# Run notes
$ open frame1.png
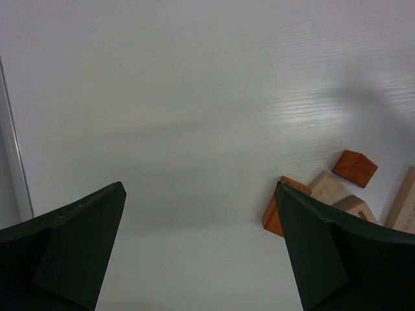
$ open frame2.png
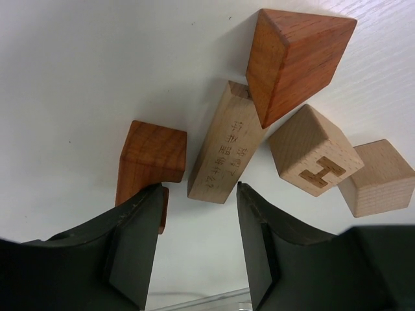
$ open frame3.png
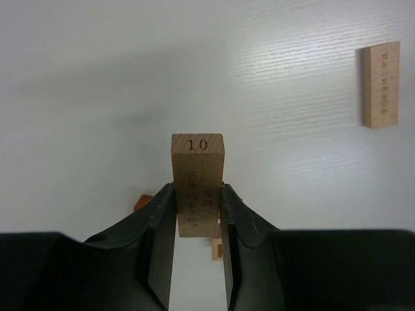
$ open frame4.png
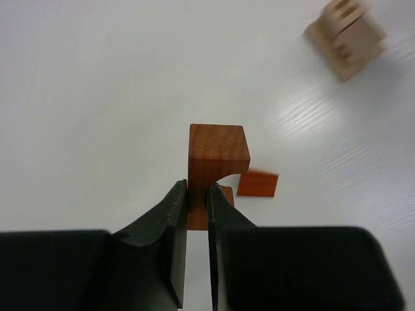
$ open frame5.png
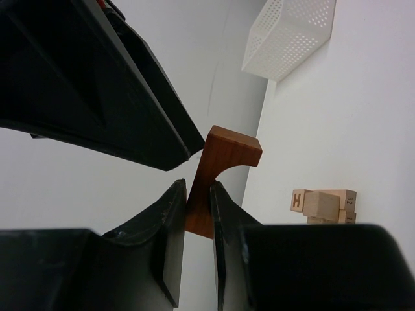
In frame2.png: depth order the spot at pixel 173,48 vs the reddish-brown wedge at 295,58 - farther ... the spot at pixel 173,48
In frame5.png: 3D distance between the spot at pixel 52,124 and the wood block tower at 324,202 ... 28.9cm
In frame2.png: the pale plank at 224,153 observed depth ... 13.5cm
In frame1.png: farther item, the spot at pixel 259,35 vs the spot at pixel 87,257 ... the spot at pixel 259,35
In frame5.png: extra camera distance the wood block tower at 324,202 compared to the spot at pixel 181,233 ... 18.9cm
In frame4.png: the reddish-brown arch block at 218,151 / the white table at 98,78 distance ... 29.6cm
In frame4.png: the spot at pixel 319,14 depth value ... 28.2cm
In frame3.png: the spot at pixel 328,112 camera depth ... 24.9cm
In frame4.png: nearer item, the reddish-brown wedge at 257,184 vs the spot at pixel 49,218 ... the reddish-brown wedge at 257,184
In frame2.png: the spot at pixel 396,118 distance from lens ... 13.8cm
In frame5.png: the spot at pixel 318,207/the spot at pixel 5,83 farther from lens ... the spot at pixel 318,207
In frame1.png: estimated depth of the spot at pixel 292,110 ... 28.5cm
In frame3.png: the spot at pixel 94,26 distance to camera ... 23.5cm
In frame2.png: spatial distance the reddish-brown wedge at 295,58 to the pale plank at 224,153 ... 6.6cm
